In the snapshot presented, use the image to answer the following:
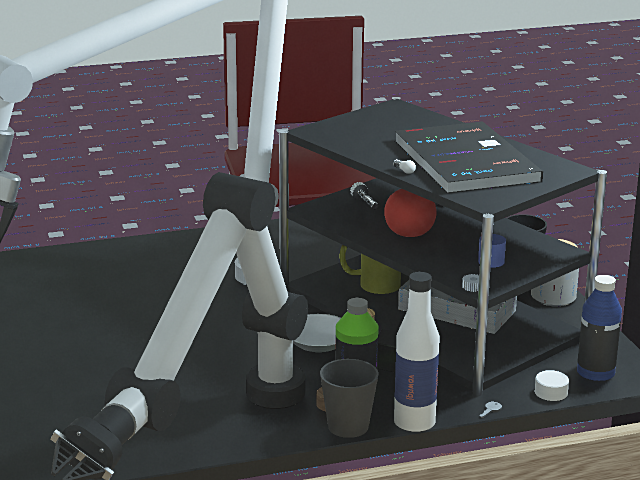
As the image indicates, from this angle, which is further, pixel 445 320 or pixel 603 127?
pixel 603 127

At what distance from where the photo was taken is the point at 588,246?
475.8 cm

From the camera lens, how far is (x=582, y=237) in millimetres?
4824

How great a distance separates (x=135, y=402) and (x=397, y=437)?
41.9cm

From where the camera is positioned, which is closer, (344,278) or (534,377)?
(534,377)

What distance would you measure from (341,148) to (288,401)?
420 mm

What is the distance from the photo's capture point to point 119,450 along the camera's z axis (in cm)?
169.3

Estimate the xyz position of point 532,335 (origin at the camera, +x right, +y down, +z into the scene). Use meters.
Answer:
(0.337, 0.152, 2.247)

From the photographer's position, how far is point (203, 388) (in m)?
2.118

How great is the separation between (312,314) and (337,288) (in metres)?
0.127

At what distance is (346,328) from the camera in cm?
208.3

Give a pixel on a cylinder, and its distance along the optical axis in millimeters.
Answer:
(551, 385), 2082 millimeters

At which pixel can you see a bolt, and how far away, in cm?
[363,194], 236.2 cm

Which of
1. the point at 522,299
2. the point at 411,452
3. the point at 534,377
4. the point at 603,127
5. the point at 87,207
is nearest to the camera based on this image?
the point at 534,377

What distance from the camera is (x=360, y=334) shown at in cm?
207.7

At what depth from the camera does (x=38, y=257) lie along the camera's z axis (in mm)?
2526

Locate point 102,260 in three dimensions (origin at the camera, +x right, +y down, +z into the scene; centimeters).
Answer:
(-38.7, 3.6, 251.7)

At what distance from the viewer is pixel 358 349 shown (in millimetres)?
2085

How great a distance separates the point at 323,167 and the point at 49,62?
2.171 metres
